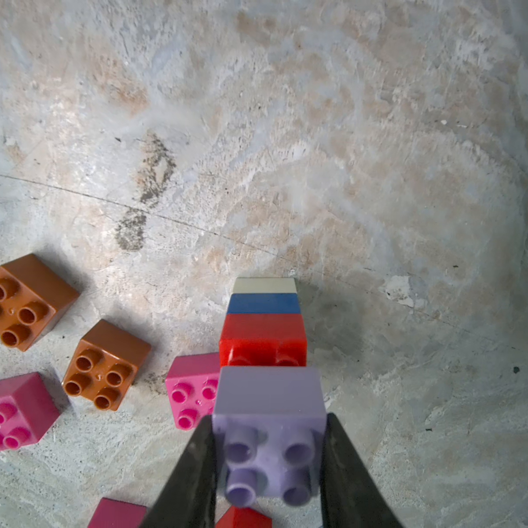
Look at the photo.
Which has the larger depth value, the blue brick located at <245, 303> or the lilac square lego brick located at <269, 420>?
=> The blue brick is the farther one.
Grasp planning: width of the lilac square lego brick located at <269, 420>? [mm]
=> Close to 30 mm.
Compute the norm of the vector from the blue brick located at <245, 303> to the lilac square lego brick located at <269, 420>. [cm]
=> Estimated: 5.9 cm.
